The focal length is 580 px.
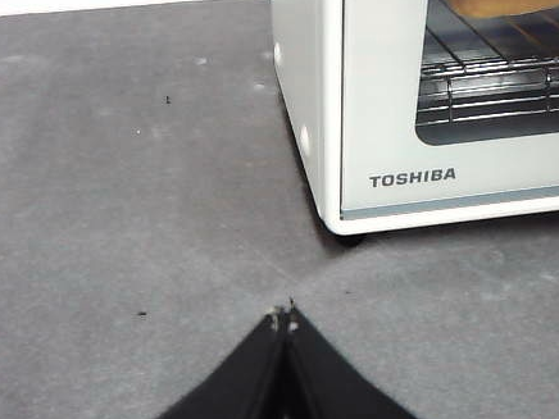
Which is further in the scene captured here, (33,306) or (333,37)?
(33,306)

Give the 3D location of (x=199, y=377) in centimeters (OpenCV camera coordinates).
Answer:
(-3.4, 7.2, 24.9)

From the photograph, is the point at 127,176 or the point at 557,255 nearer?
the point at 557,255

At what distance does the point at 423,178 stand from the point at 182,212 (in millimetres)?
145

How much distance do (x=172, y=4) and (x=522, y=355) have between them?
560 mm

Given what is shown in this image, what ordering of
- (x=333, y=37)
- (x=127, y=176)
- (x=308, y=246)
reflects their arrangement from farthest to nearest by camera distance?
(x=127, y=176) → (x=308, y=246) → (x=333, y=37)

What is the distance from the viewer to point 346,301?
10.99 inches

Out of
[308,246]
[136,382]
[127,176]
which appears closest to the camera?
[136,382]

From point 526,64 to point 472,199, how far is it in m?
0.066

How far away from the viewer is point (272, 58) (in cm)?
52.3

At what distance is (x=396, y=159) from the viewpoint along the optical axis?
264 mm

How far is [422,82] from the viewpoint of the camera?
0.804 ft

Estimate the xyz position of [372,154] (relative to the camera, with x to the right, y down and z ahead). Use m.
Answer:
(0.042, -0.025, 0.260)

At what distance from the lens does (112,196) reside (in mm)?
359

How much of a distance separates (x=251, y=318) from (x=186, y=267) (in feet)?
0.170

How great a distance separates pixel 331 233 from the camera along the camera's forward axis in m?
0.321

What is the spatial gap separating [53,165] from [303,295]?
208 millimetres

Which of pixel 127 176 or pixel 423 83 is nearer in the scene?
pixel 423 83

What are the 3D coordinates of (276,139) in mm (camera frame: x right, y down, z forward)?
(-2, -49, 407)

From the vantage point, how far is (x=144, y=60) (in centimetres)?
53.3

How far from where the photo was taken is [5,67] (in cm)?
53.8

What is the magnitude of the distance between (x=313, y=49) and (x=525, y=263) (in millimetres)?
152

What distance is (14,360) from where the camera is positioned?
0.261m
